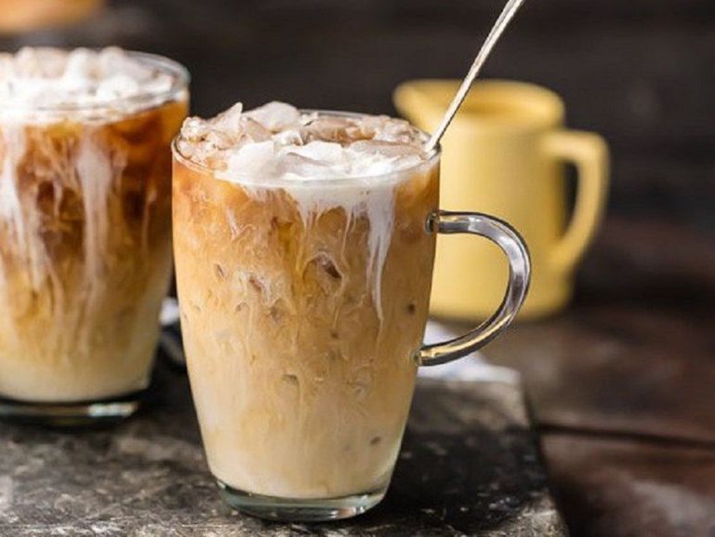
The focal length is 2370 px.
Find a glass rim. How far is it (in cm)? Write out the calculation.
Location: (312, 182)
Opposite edges: (176, 159), (441, 154)
Apparent size = √((441 − 176)² + (159 − 154)²) = 265 px
Actual size ≈ 8.3 cm
Distance = focal length × actual size ÷ apparent size = 2370 × 8.3 ÷ 265 = 74.2 cm
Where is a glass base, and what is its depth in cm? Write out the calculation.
Location: (298, 504)
Opposite edges: (220, 495), (380, 501)
Apparent size = √((380 − 220)² + (501 − 495)²) = 160 px
Actual size ≈ 5.3 cm
Distance = focal length × actual size ÷ apparent size = 2370 × 5.3 ÷ 160 = 78.5 cm
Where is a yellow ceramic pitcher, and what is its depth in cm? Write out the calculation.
Location: (509, 189)
Opposite edges: (492, 80), (528, 316)
Apparent size = √((528 − 492)² + (316 − 80)²) = 239 px
Actual size ≈ 10.8 cm
Distance = focal length × actual size ÷ apparent size = 2370 × 10.8 ÷ 239 = 107.1 cm
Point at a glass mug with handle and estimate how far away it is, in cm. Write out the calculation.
Location: (312, 300)
Opposite edges: (307, 520), (319, 114)
Apparent size = √((319 − 307)² + (520 − 114)²) = 406 px
Actual size ≈ 13.1 cm
Distance = focal length × actual size ÷ apparent size = 2370 × 13.1 ÷ 406 = 76.5 cm
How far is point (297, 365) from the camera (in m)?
0.758
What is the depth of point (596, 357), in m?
1.018
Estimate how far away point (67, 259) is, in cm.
83.0
